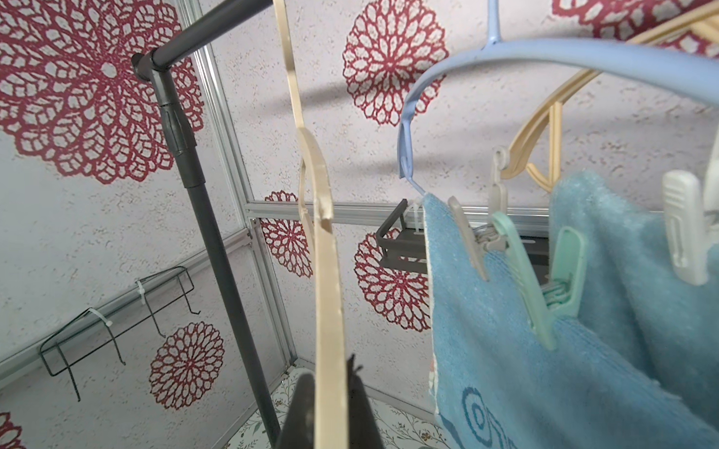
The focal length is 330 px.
Of the surface at (712, 325) and the surface at (106, 246), the one farther from the camera is the surface at (106, 246).
Given the surface at (584, 21) and the surface at (350, 188), the farther one from the lens is the surface at (350, 188).
From the surface at (350, 188) to the surface at (164, 338) it is 48.3 cm.
The surface at (689, 288) has a depth from the camera of 18.5 cm.
Seen from the camera, the surface at (164, 338) lies at a depth of 65.0 cm.
